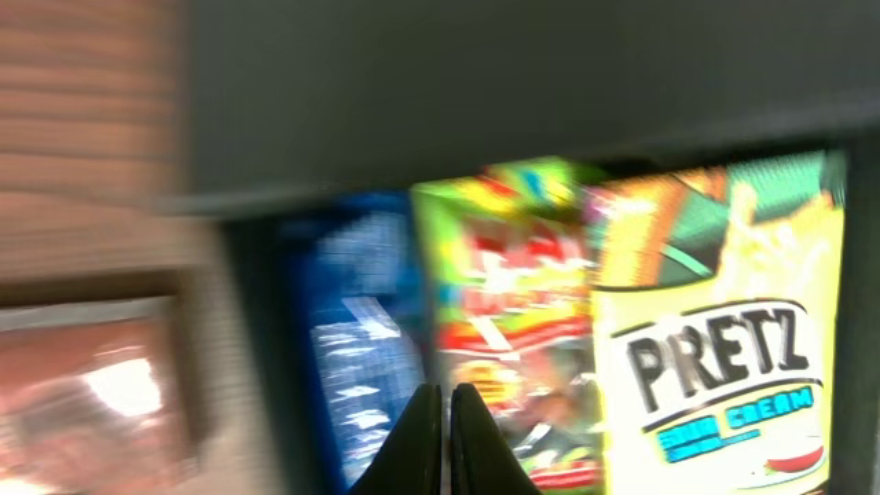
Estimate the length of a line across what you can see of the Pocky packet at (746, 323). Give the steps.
Real span: about 7.8 cm
Opposite edges: (596, 323), (833, 323)
Apparent span = 833 - 596 = 237 px
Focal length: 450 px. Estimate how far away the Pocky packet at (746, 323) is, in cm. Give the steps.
Depth = focal length * real span / apparent span = 450 * 7.8 / 237 = 14.8 cm
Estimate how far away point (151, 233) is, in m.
0.18
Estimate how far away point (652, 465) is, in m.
0.16
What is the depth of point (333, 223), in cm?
15.5
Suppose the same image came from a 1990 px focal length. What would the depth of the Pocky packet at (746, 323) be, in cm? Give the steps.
Depth = focal length * real span / apparent span = 1990 * 7.8 / 237 = 65.5 cm
